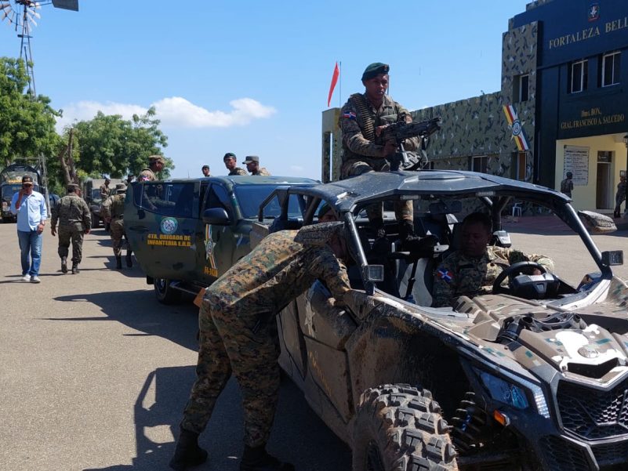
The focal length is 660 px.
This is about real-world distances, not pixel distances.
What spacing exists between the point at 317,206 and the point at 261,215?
6.06 ft

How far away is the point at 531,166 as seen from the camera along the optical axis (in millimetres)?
26379

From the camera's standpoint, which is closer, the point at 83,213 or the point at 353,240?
the point at 353,240

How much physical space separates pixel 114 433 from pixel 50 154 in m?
38.1

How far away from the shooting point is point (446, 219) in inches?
194

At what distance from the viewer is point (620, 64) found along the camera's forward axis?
22.3m

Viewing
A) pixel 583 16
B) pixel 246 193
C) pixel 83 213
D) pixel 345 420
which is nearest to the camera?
pixel 345 420

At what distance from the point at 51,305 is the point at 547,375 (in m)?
8.12

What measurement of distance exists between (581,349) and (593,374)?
106 mm

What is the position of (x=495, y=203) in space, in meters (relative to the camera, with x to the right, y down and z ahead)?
(1.32, -0.23, 4.71)

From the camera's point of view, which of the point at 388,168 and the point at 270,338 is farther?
the point at 388,168

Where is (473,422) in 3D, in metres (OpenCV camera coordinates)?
(0.65, 0.77, 2.67)

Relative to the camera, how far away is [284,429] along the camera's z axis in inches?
172

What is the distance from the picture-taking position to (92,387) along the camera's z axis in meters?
5.41

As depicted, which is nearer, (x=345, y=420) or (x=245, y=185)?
(x=345, y=420)

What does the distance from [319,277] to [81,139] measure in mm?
56528

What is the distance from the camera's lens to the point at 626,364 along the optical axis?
2.50 meters

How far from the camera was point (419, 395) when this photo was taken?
259 cm

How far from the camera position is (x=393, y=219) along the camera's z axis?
5380 mm

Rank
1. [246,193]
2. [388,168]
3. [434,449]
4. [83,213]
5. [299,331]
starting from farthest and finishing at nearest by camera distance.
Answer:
[83,213], [246,193], [388,168], [299,331], [434,449]

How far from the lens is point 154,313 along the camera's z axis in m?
8.50

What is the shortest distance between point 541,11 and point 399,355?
87.7 feet

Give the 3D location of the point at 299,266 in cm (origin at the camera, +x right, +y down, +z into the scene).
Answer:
(-7, 16, 352)
